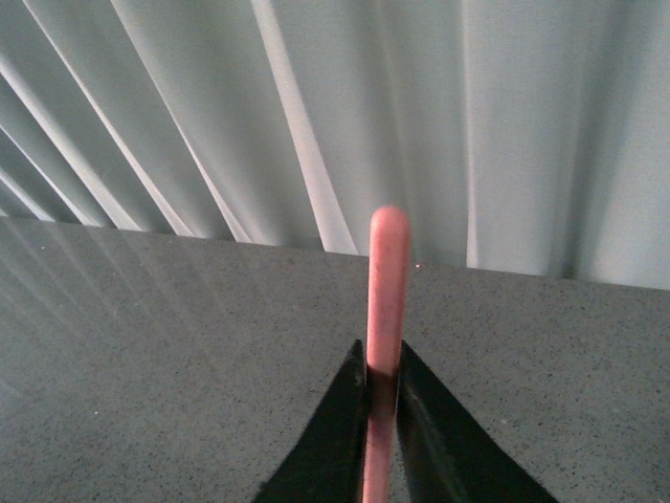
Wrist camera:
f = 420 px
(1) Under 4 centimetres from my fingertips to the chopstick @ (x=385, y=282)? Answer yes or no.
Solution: Yes.
